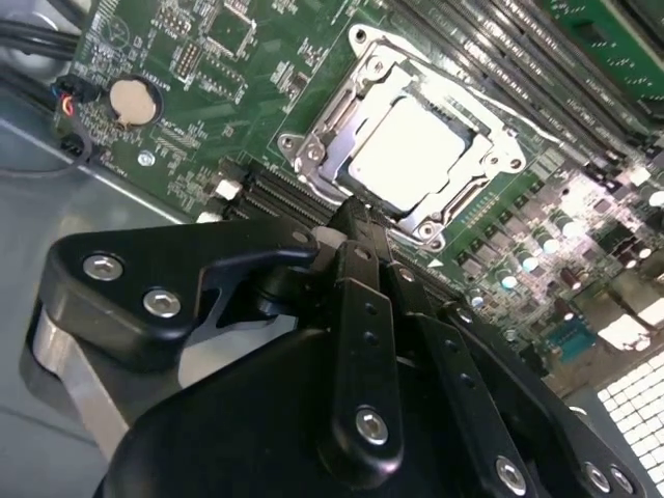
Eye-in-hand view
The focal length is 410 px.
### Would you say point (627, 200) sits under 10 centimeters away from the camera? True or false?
false

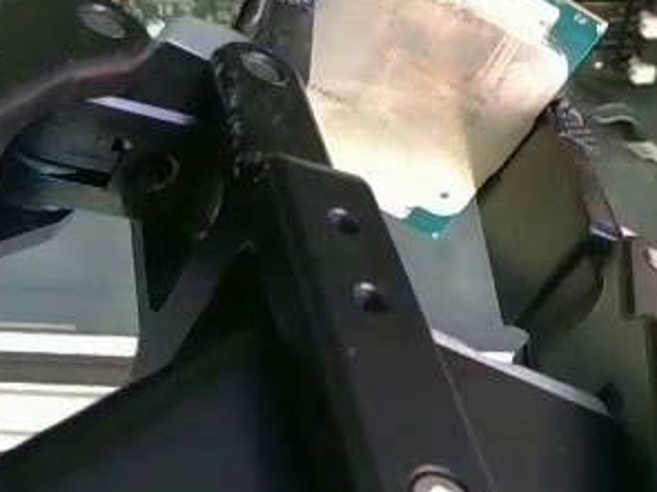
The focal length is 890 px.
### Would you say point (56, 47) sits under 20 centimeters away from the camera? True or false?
true

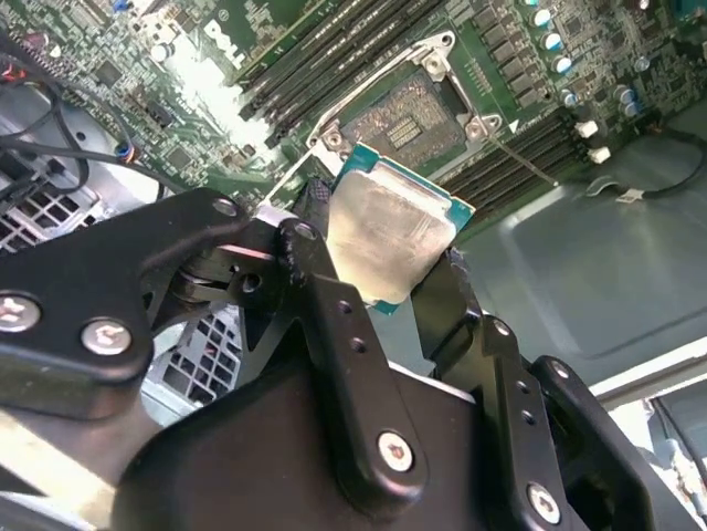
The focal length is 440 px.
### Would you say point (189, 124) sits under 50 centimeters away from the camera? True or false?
true

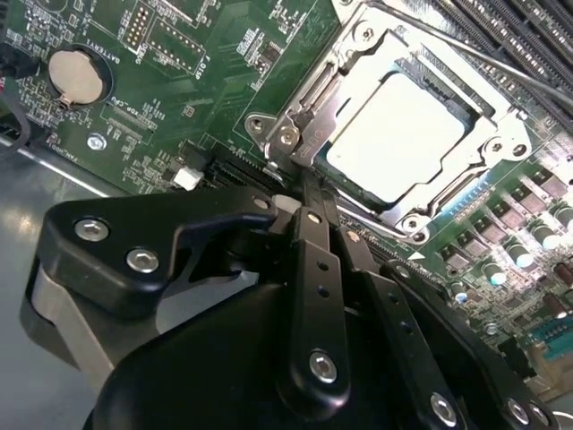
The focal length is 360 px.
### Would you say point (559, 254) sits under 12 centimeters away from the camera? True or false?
false

